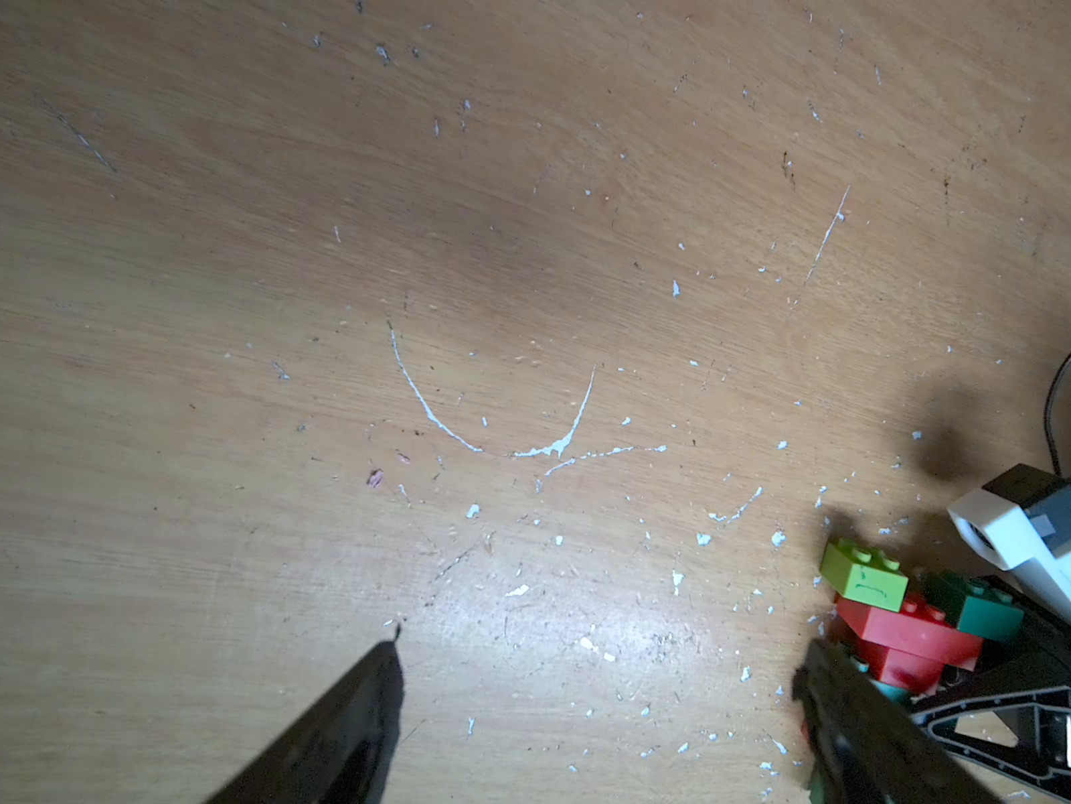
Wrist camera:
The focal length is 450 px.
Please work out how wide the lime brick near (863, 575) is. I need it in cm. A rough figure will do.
3 cm
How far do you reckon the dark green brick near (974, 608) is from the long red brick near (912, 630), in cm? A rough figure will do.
4 cm
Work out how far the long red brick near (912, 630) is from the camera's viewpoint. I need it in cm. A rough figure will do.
26 cm
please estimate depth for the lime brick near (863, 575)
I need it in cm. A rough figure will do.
25 cm
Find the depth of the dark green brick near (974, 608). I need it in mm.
260 mm
